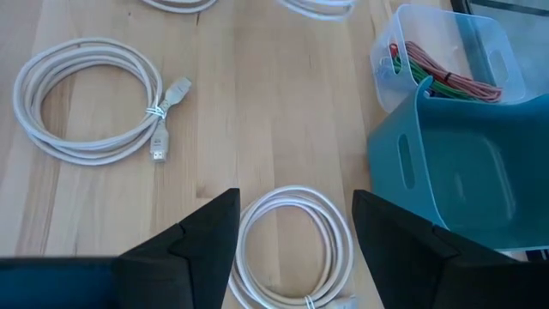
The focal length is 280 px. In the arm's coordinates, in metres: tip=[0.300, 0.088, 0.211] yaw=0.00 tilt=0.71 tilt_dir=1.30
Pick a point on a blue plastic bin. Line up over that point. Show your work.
Blue plastic bin: pixel (458, 151)
Where the gripper would land: (239, 230)
Gap right in the image: about 0.333 m
Gap up in the image: about 0.119 m
Image right, in the arm's axes = (cos(yaw), sin(yaw)) = (cos(0.00), sin(0.00)) = (1.000, 0.000)
Image up, in the arm's axes = (-sin(yaw), cos(yaw)) = (0.000, 1.000)
Move = gap right * image right + gap up * image up = 0.333 * (1.000, 0.000) + 0.119 * (0.000, 1.000) = (0.333, 0.119) m
New position = tip + move = (0.300, 0.088) + (0.333, 0.119) = (0.633, 0.207) m
Distance to move = sqrt(0.333^2 + 0.119^2) = 0.354 m
Lined up before moving (within 0.02 m)? 0.354 >= 0.02, so no
